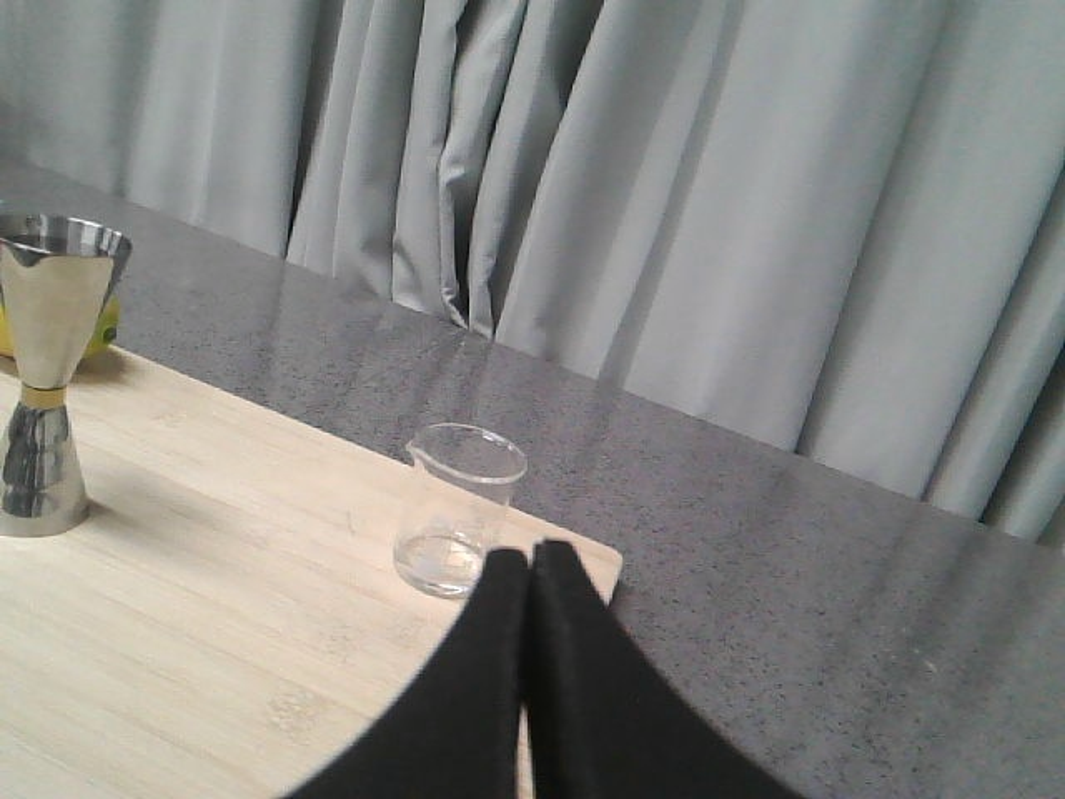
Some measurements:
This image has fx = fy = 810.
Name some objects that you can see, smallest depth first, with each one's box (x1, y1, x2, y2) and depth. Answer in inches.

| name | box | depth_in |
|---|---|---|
| silver metal jigger | [0, 215, 131, 538] | 11.6 |
| light wooden board | [0, 351, 461, 799] | 12.2 |
| clear glass beaker | [394, 423, 528, 598] | 13.1 |
| yellow object | [0, 296, 120, 358] | 17.1 |
| gray curtain | [0, 0, 1065, 543] | 26.6 |

